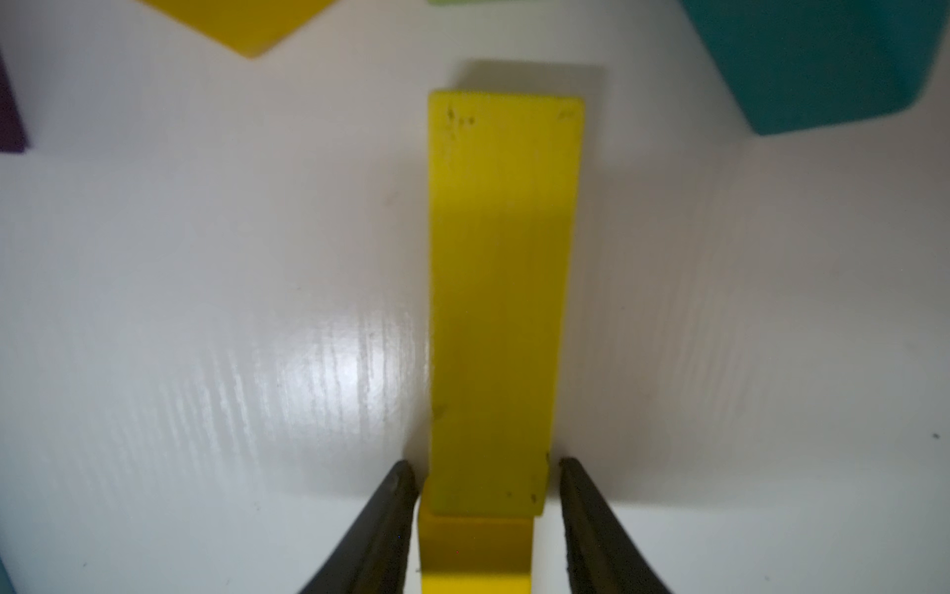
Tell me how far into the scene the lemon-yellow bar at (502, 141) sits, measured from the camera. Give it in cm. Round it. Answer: Its depth is about 6 centimetres.
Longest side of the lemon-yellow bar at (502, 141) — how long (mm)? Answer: About 90 millimetres, I think.
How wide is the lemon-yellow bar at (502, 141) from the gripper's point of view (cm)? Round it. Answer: 3 centimetres wide.
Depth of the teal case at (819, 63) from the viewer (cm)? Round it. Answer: The camera is 5 centimetres from the teal case at (819, 63).
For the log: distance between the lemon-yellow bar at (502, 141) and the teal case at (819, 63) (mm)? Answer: 53 millimetres or so.
